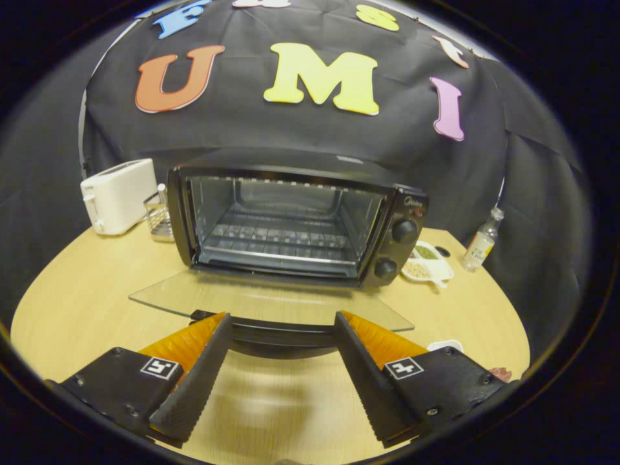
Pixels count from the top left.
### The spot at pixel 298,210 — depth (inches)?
18.4

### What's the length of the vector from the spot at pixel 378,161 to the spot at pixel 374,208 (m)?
0.429

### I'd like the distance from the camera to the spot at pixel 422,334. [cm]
24.6

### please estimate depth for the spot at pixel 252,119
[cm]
50.4

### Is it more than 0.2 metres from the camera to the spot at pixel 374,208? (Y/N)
Y

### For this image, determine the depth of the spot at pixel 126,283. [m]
0.234

